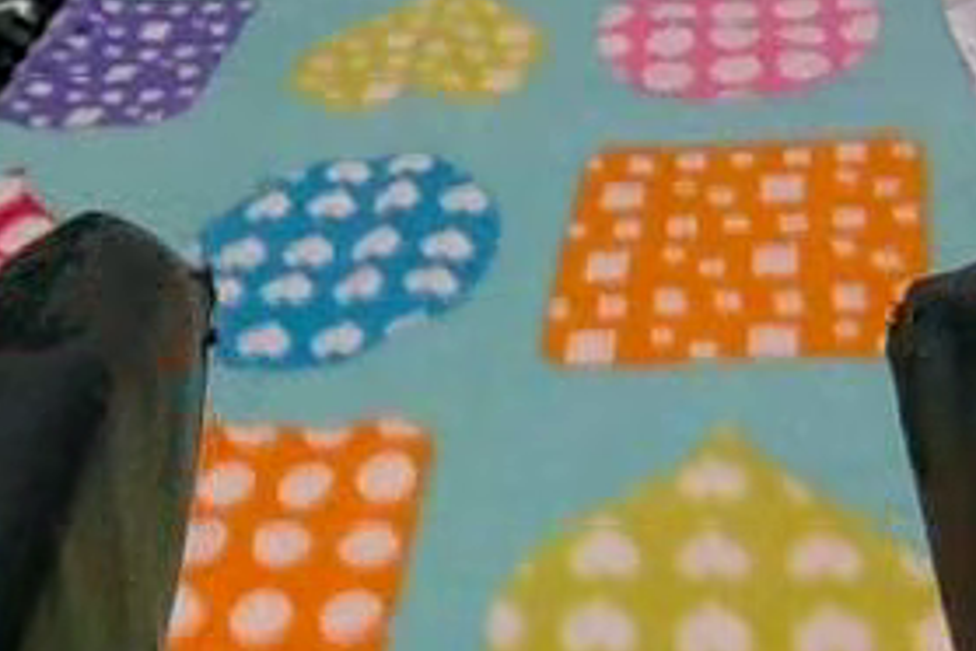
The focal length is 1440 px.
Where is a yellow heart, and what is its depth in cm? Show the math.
Pixel: (456, 43)
Edge pixels: (303, 56), (536, 31)
Span in pixels = sqrt((536 - 303)^2 + (56 - 31)^2) = 234 px
True span: about 11.8 cm
Distance from the camera = focal length * true span / span in pixels = 1440 * 11.8 / 234 = 72.6 cm
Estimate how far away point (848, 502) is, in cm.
42.2
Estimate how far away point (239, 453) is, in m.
0.487
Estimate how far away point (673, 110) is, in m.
0.626
